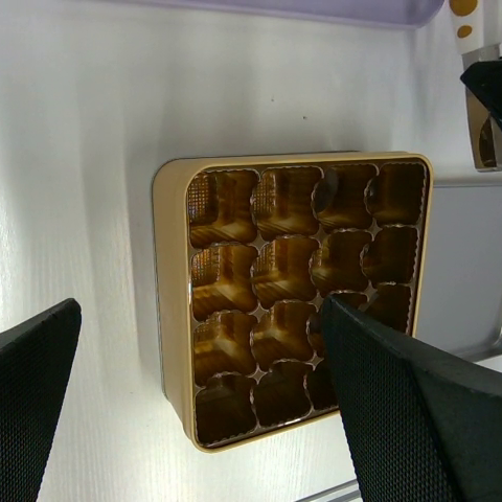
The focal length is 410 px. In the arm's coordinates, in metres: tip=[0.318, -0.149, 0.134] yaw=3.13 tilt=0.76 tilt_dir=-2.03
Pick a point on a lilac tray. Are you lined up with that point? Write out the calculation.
Lilac tray: at (382, 16)
Going straight down, the gripper lands at: (124, 244)
Error right in the picture: about 0.190 m
Error up in the picture: about 0.155 m
Picture right, in the arm's axes = (cos(yaw), sin(yaw)) = (cos(3.13), sin(3.13)) = (-1.000, 0.012)
Picture up, in the arm's axes = (-sin(yaw), cos(yaw)) = (-0.012, -1.000)
Move = error right * picture right + error up * picture up = 0.190 * (-1.000, 0.012) + 0.155 * (-0.012, -1.000) = (-0.192, -0.153) m
Goal = tip + move = (0.318, -0.149) + (-0.192, -0.153) = (0.126, -0.302) m
Length of the move = sqrt((-0.192)^2 + (-0.153)^2) = 0.246 m
Lined up (within 0.02 m)? 0.246 >= 0.02, so no
